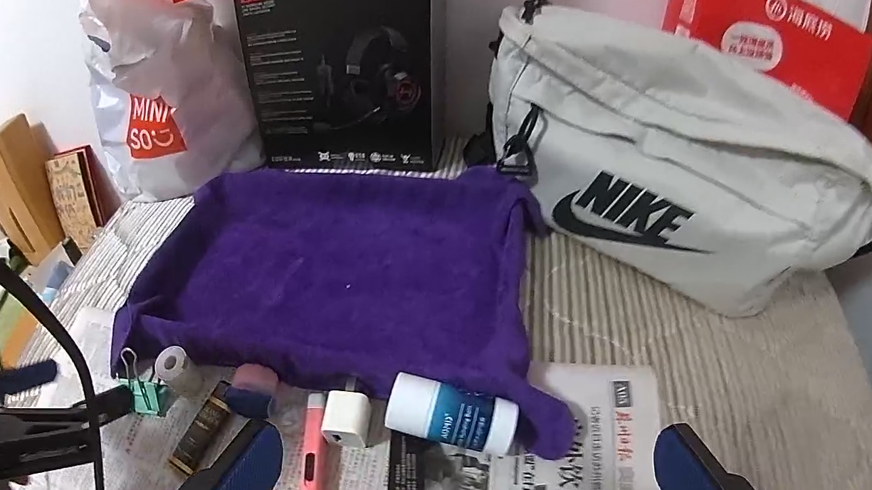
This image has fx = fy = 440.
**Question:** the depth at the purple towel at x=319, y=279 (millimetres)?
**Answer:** 360 millimetres

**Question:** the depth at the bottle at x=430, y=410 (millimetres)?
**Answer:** 244 millimetres

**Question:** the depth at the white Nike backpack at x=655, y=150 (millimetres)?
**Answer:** 307 millimetres

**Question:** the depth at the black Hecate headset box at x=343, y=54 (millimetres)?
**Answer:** 375 millimetres

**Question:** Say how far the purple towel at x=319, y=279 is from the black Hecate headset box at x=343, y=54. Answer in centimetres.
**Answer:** 22.7 centimetres

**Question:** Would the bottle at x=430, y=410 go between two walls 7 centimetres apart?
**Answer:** yes

